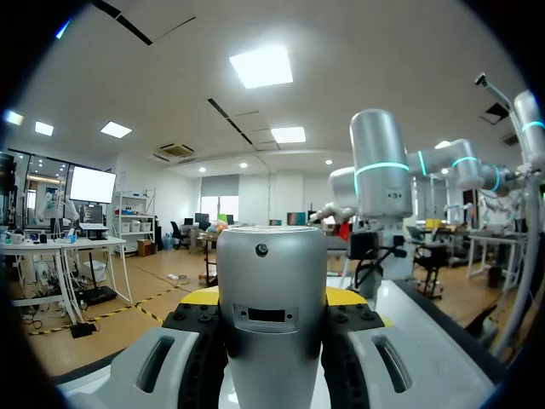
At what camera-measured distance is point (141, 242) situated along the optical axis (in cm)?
337.2

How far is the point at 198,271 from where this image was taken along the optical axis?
3.00 m

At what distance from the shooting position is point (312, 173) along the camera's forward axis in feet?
17.33

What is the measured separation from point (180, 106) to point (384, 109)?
3083 millimetres

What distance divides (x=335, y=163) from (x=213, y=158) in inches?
128.04

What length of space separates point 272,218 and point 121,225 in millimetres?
4229

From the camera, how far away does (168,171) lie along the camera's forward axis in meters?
4.86

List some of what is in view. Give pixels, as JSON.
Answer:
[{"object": "probe", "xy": [272, 290]}]

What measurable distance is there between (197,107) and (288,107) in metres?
1.38

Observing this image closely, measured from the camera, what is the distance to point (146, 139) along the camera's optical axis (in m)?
2.85

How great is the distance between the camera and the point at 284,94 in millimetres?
2057

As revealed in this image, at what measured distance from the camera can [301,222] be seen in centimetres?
485.1

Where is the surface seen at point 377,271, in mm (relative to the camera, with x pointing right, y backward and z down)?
(149, -226, 90)

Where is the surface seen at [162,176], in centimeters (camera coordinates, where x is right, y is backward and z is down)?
(-349.0, -464.9, -103.5)

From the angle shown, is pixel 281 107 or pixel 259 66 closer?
pixel 259 66

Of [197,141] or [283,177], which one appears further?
[283,177]

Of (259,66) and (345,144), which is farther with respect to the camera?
(345,144)

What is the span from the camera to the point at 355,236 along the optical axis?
25.2 centimetres
